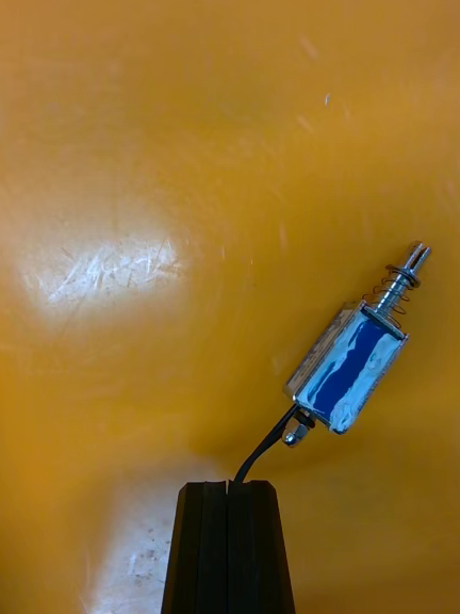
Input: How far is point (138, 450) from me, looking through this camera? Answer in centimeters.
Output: The range from the camera to point (138, 450) is 12.3 centimeters.
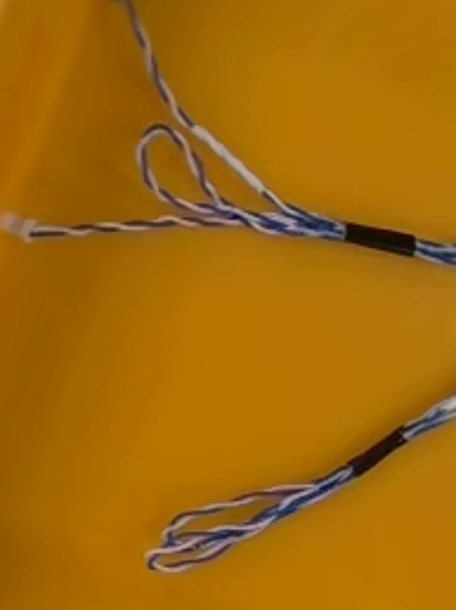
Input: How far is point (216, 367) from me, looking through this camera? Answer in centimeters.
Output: The range from the camera to point (216, 367) is 25.0 centimeters.
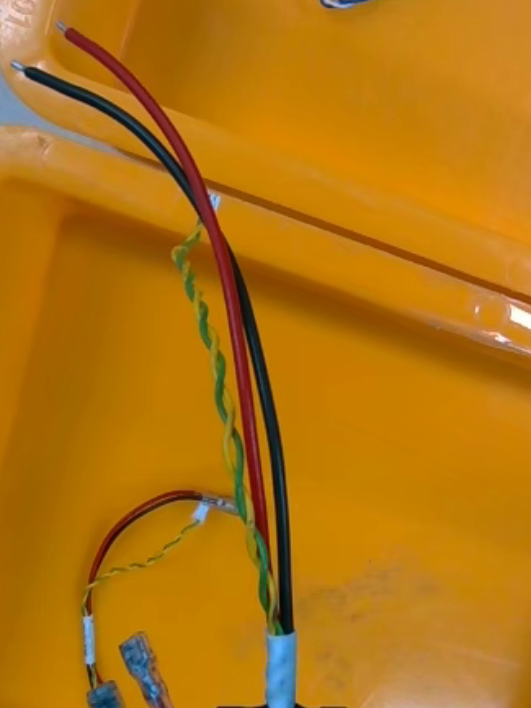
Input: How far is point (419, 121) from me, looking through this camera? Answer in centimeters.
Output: The range from the camera to point (419, 121) is 25.5 centimeters.
